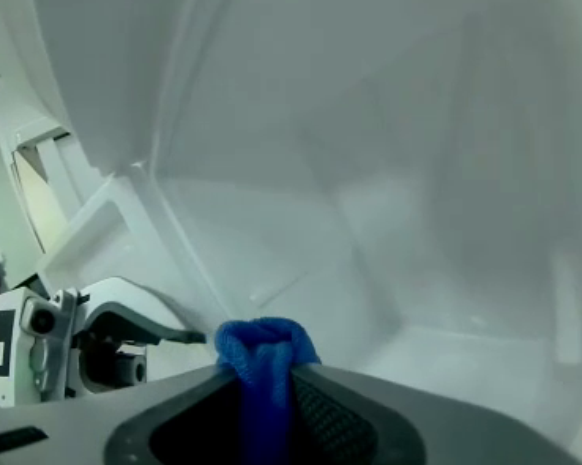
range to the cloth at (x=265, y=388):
0.09 m
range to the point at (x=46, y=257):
0.25 m
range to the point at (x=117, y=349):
0.17 m
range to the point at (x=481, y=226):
0.17 m
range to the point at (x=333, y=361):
0.25 m
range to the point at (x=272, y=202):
0.24 m
